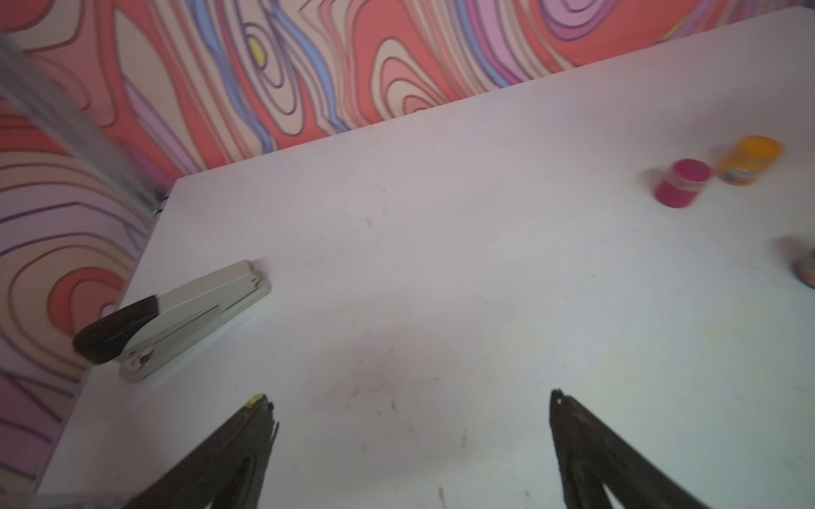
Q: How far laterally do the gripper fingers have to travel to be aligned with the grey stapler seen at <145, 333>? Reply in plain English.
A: From here, 24.1 centimeters left.
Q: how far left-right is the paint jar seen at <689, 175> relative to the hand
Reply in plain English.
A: Something like 26.9 centimeters right.
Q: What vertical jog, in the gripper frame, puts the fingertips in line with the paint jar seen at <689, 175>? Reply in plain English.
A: Should be 2.4 centimeters up.
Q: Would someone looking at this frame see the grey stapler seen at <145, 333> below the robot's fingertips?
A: No.
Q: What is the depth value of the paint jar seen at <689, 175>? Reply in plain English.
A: Approximately 27.4 centimeters.
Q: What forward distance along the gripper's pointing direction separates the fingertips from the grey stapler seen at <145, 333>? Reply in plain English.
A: About 13.9 centimeters.
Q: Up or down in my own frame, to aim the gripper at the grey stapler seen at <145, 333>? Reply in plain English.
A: The gripper should go down.
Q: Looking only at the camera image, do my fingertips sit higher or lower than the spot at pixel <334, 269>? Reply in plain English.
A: In the camera image, the fingertips appear lower than the spot at pixel <334, 269>.
